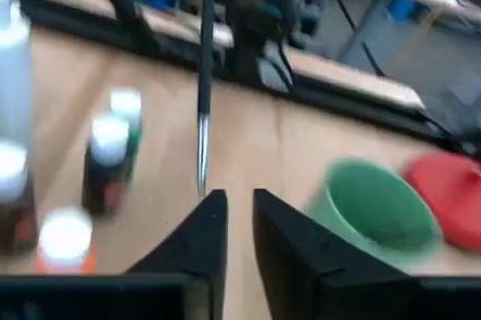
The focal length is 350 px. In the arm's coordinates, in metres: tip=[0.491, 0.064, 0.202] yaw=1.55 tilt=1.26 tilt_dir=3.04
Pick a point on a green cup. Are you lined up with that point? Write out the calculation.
Green cup: pixel (367, 206)
Going straight down, the gripper lands: below the image
Error right in the image ≈ 0.147 m
Error up in the image ≈ 0.111 m
Image right, in the arm's axes = (cos(yaw), sin(yaw)) = (cos(1.55), sin(1.55)) = (0.021, 1.000)
Image up, in the arm's axes = (-sin(yaw), cos(yaw)) = (-1.000, 0.021)
Move = error right × image right + error up × image up = 0.147 × (0.021, 1.000) + 0.111 × (-1.000, 0.021) = (-0.108, 0.149) m
New position = tip + move = (0.491, 0.064) + (-0.108, 0.149) = (0.383, 0.213) m
Length of the move = √((-0.108)² + 0.149²) = 0.184 m
Lined up (within 0.02 m)? 0.184 ≥ 0.02, so no
